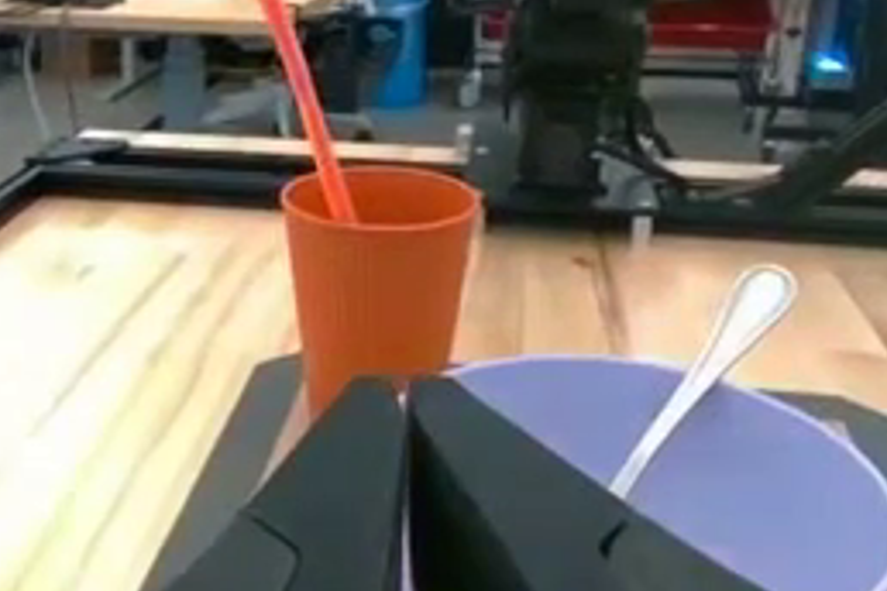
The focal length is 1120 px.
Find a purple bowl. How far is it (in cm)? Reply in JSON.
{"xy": [758, 486], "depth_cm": 35.5}
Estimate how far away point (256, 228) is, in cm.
74.5
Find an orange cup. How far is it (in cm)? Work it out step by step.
Location: (376, 269)
Edges: (297, 296), (461, 274)
Size in pixels = √((461 - 297)² + (296 - 274)²) = 165 px
Real size ≈ 6.6 cm
Depth = focal length × real size / size in pixels = 1120 × 6.6 / 165 = 44.8 cm
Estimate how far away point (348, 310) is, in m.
0.440
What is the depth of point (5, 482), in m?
0.453
